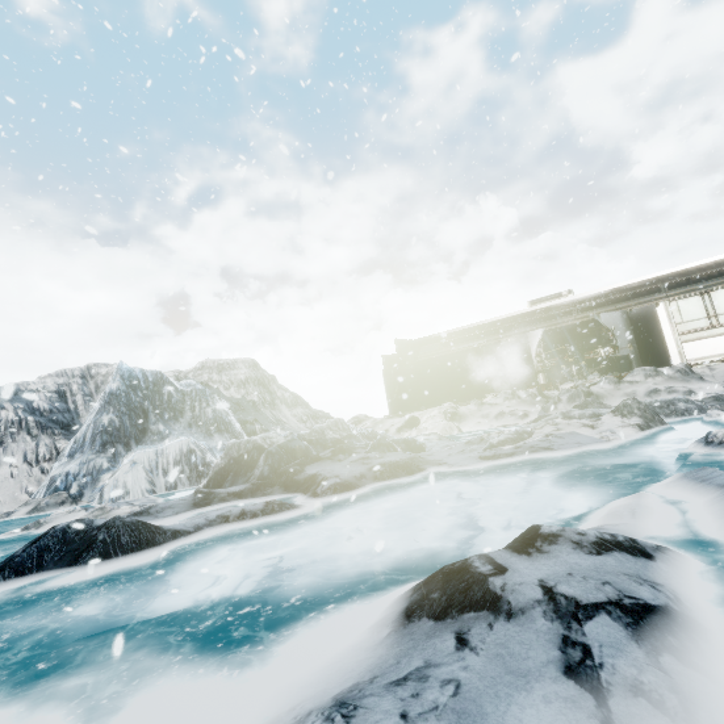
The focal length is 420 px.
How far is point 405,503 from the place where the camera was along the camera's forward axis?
19.8ft

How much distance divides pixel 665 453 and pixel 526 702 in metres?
6.09

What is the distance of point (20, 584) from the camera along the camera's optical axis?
4352 mm

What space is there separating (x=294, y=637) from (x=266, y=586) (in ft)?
4.82

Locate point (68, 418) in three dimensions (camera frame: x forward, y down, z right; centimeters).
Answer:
(1802, 232, -1219)

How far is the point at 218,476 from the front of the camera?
840cm

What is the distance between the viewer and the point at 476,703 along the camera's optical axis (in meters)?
1.40

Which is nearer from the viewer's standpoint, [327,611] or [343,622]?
[343,622]

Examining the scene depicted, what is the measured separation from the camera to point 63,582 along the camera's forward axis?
170 inches

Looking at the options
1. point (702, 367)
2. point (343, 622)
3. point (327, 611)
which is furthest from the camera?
point (702, 367)

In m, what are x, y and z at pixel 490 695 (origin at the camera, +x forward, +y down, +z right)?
(1.42, 1.09, 0.42)

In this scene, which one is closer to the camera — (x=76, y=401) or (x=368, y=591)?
(x=368, y=591)

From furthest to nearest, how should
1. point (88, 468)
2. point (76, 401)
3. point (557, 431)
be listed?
1. point (76, 401)
2. point (88, 468)
3. point (557, 431)

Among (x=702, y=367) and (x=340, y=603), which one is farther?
(x=702, y=367)

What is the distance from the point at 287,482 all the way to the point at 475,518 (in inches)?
144

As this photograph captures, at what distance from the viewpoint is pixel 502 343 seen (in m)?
21.1

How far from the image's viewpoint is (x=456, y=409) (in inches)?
671

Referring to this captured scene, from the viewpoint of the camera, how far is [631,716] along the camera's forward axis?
1.34 meters

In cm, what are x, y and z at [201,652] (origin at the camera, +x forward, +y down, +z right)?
(264, 174, -96)

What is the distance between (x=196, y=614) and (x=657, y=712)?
9.93ft

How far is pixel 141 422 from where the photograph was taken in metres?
16.5

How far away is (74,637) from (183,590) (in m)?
0.94

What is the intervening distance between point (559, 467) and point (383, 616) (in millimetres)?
4583
